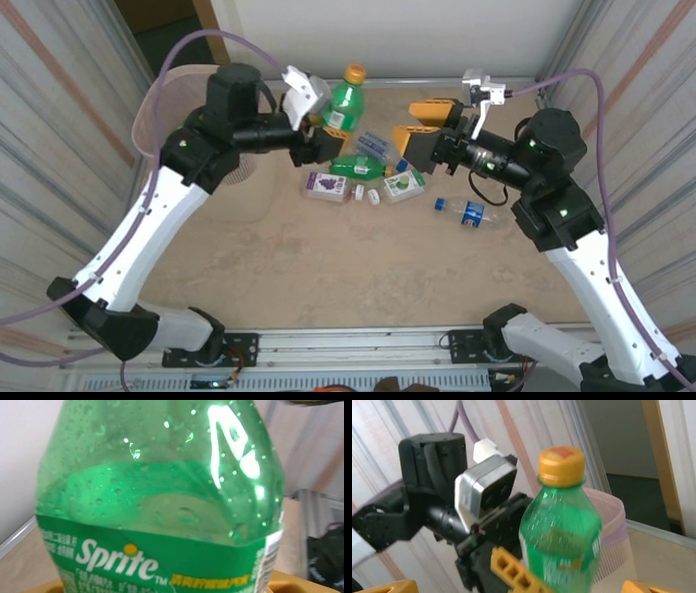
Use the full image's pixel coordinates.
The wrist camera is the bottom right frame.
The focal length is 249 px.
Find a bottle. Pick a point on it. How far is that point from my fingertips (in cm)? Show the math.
Where the fingertips would meet: at (519, 592), depth ≈ 9.4 cm
Bottle: at (563, 535), depth ≈ 17.3 cm
Forward = object depth − fingertip depth = 17.3 − 9.4 = 7.9 cm
Right of the fingertips ≈ 3.2 cm
Down from the fingertips ≈ -1.1 cm
Total distance = √(forward² + right² + down²) = √(7.9² + 3.2² + (-1.1)²) = 8.6 cm
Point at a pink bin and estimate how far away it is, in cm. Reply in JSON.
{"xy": [611, 535], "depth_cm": 43.4}
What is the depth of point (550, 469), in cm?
15.8
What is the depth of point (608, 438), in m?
2.949
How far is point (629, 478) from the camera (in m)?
3.066
